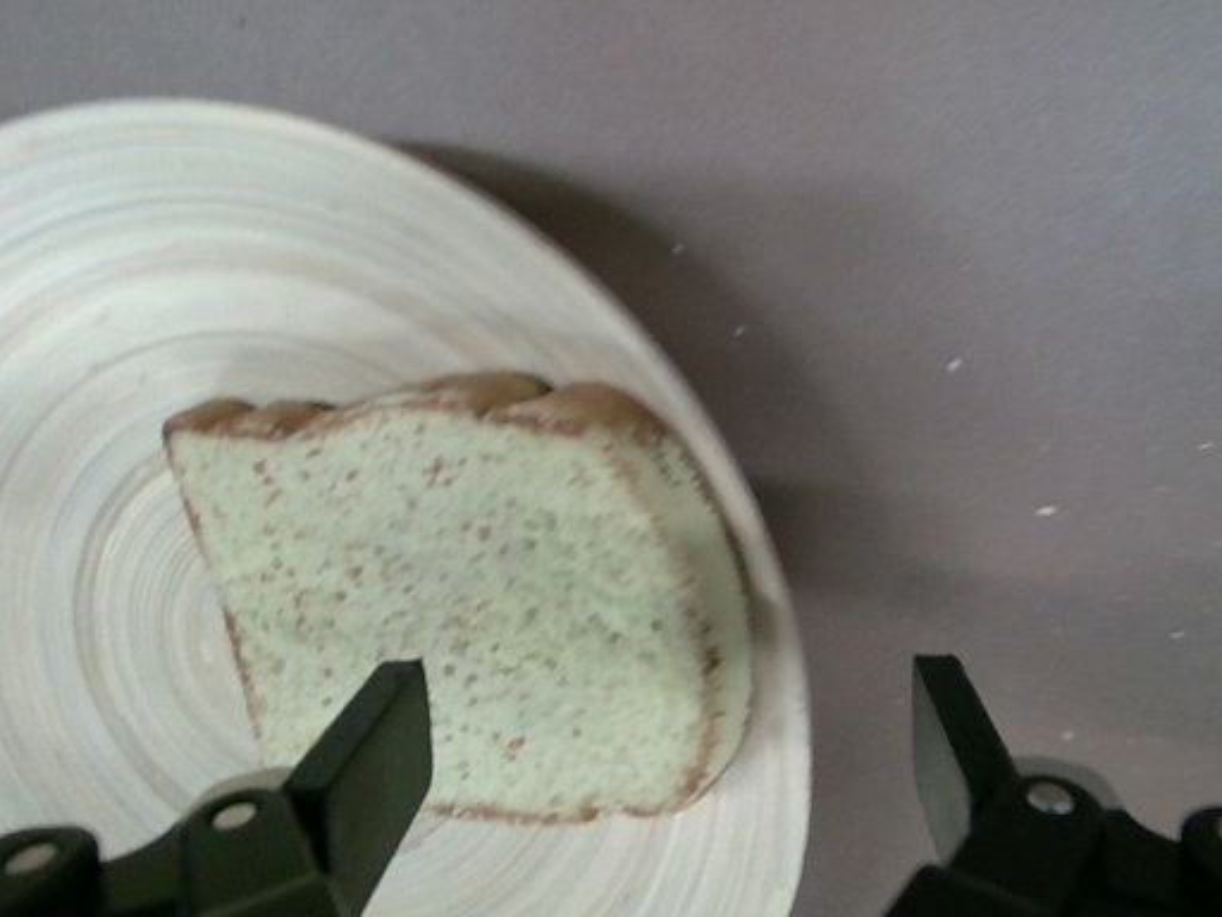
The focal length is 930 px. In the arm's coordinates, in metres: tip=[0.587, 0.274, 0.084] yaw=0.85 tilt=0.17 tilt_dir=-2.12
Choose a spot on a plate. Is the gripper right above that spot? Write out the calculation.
Plate: at (170, 254)
Where the gripper would land: (704, 607)
Error right in the picture ≈ -0.138 m
Error up in the picture ≈ 0.075 m
Picture right, in the arm's axes = (cos(yaw), sin(yaw)) = (cos(0.85), sin(0.85)) = (0.660, 0.751)
Picture up, in the arm's axes = (-sin(yaw), cos(yaw)) = (-0.751, 0.660)
Move = error right × picture right + error up × picture up = -0.138 × (0.660, 0.751) + 0.075 × (-0.751, 0.660) = (-0.147, -0.054) m
Goal = tip + move = (0.587, 0.274) + (-0.147, -0.054) = (0.440, 0.220) m
Length of the move = √((-0.147)² + (-0.054)²) = 0.157 m
Lined up (within 0.02 m)? 0.157 ≥ 0.02, so no
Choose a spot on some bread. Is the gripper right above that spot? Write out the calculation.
Bread: at (511, 533)
Where the gripper would land: (704, 607)
Error right in the picture ≈ -0.045 m
Error up in the picture ≈ 0.013 m
Picture right, in the arm's axes = (cos(yaw), sin(yaw)) = (cos(0.85), sin(0.85)) = (0.660, 0.751)
Picture up, in the arm's axes = (-sin(yaw), cos(yaw)) = (-0.751, 0.660)
Move = error right × picture right + error up × picture up = -0.045 × (0.660, 0.751) + 0.013 × (-0.751, 0.660) = (-0.039, -0.025) m
Goal = tip + move = (0.587, 0.274) + (-0.039, -0.025) = (0.548, 0.249) m
Length of the move = √((-0.039)² + (-0.025)²) = 0.046 m
Lined up (within 0.02 m)? 0.046 ≥ 0.02, so no
